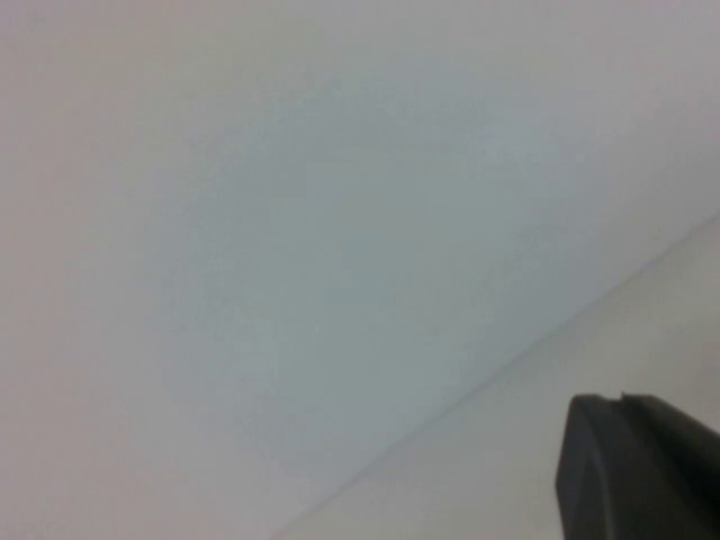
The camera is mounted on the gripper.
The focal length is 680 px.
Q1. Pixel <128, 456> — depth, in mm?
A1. Around 498 millimeters.

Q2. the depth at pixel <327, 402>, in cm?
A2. About 54.6 centimeters.

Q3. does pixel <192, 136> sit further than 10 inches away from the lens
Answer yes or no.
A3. Yes.

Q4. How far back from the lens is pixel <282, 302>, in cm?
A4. Its depth is about 49.3 centimeters.

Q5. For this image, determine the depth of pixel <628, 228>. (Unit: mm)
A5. 583 millimeters.

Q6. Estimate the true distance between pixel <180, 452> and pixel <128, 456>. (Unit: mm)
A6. About 37 millimeters apart.

